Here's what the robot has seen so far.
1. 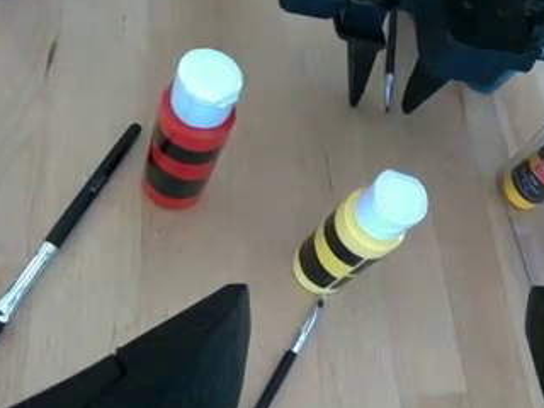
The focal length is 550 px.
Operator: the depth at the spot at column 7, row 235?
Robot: 0.281 m
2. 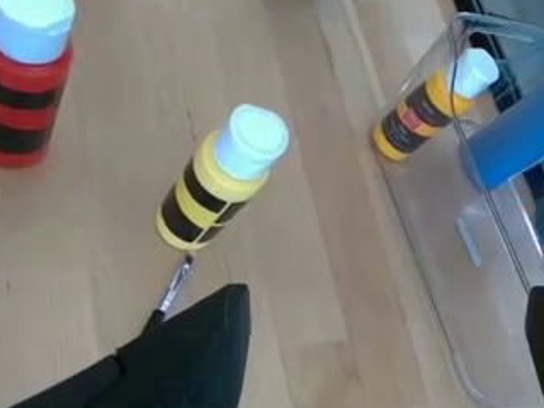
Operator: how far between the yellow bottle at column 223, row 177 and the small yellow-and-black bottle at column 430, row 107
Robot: 0.180 m
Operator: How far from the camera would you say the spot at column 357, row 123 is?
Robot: 0.414 m
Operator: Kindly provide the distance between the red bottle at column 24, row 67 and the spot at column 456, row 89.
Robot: 0.245 m
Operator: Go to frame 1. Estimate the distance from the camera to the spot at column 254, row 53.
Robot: 0.377 m
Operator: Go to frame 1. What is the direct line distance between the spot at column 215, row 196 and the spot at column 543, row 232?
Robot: 0.246 m
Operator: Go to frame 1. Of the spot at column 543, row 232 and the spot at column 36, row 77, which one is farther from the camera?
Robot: the spot at column 543, row 232
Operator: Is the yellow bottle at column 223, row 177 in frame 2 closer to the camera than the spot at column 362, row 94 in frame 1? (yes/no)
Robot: yes
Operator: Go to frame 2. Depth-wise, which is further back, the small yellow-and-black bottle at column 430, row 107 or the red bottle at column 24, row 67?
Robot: the small yellow-and-black bottle
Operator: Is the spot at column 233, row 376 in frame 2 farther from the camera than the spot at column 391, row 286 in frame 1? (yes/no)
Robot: no
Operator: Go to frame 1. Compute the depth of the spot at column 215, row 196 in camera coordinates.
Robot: 0.323 m
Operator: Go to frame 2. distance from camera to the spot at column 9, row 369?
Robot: 0.248 m
